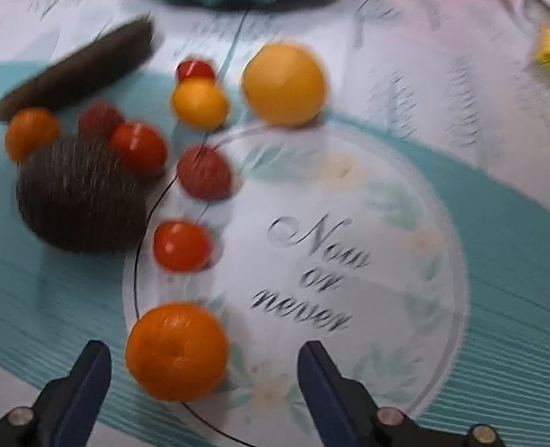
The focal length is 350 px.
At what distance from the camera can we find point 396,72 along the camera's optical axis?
0.259 meters

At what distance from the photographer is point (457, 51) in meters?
0.289

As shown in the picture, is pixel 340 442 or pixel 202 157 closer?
pixel 340 442

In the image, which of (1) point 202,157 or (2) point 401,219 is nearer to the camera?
(1) point 202,157

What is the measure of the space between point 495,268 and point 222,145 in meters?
0.195

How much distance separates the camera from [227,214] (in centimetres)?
19.3

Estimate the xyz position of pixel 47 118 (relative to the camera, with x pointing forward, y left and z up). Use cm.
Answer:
(17.9, 13.7, 7.0)

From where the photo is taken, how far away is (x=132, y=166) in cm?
17.7

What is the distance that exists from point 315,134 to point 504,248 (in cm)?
15.4

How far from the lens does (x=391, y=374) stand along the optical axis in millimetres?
169

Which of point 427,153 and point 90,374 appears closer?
point 90,374

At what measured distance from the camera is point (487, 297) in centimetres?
19.2

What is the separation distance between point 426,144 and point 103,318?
0.773ft

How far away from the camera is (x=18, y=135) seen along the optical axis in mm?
165

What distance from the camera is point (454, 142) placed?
0.236 meters

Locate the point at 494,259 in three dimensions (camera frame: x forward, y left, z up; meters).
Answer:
(0.203, -0.150, -0.020)

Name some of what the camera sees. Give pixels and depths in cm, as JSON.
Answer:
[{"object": "tangerine", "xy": [177, 351], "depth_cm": 13.0}]

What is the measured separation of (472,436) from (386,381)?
0.103 metres
